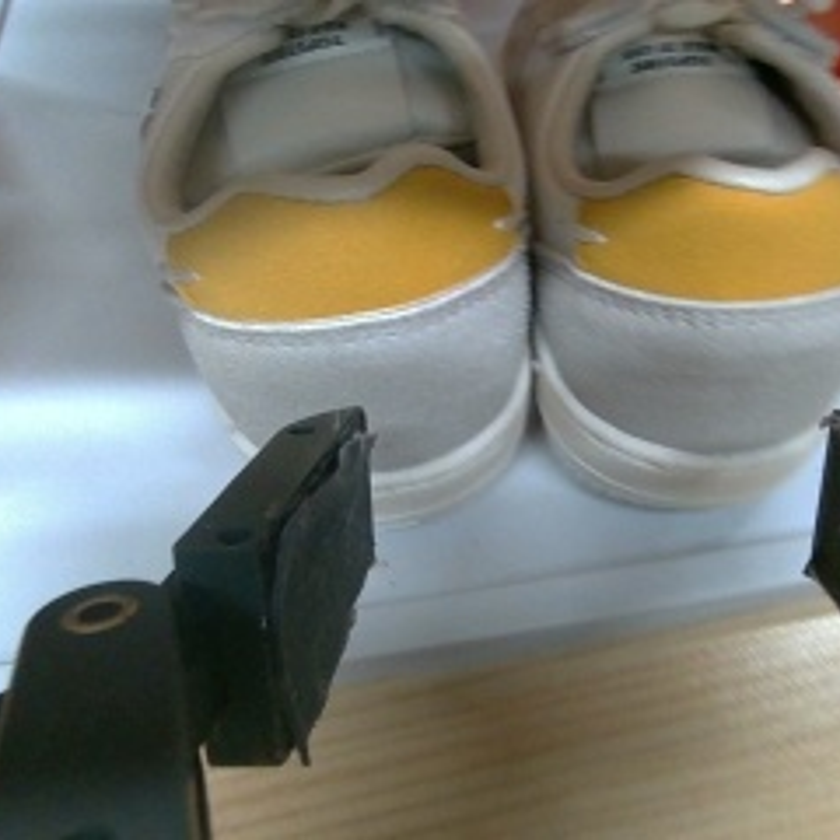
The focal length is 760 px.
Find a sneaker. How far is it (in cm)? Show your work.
Pixel: (334, 183)
Endpoints: (162, 260), (526, 260)
Apparent span = 526 - 162 = 364 px
True span: about 5.3 cm
Depth = focal length * true span / apparent span = 760 * 5.3 / 364 = 11.1 cm
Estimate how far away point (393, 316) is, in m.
0.110
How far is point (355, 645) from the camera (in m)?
0.132
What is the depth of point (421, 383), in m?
0.117
